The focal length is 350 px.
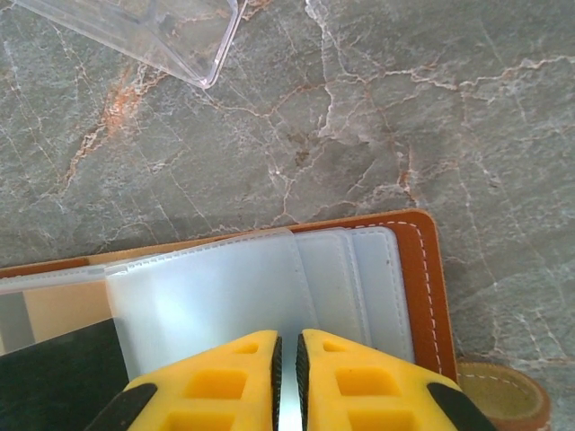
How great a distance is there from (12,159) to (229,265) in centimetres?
8.7

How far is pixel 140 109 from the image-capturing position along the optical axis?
0.338 ft

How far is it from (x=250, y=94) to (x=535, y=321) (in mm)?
92

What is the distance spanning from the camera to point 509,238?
8.4cm

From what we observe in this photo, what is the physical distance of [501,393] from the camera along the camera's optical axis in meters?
0.09

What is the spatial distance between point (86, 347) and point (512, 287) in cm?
11.1

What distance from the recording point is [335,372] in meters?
0.07

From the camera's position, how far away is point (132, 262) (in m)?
0.10

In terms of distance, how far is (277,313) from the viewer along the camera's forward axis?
0.09m

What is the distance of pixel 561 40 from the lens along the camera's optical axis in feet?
0.25

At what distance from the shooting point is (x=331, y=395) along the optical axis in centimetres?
6.0

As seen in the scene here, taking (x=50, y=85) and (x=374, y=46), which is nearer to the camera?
(x=374, y=46)

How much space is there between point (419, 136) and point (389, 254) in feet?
0.10

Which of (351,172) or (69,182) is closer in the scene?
(351,172)

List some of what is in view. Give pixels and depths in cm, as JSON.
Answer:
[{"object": "black card", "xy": [54, 378], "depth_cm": 8.6}]

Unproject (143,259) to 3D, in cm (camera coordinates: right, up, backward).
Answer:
(-4.1, -1.3, -9.6)

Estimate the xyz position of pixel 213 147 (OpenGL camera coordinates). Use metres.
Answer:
(-0.022, 0.018, -0.099)
